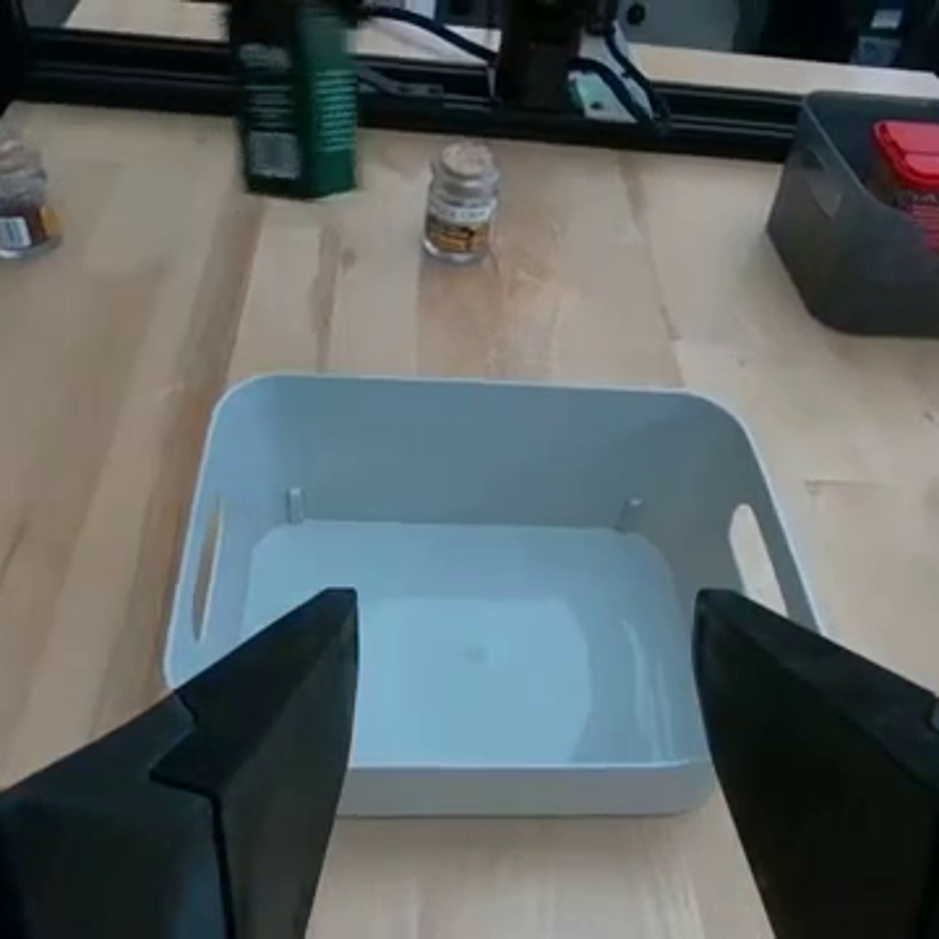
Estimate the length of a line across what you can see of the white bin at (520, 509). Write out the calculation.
Physical size ~ 15.1 cm
Edge pixels: (484, 813), (499, 383)
Size in the image = sqrt((499 - 484)**2 + (813 - 383)**2) = 430 px
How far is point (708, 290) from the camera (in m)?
0.503
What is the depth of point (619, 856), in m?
0.285
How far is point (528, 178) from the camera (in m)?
0.569
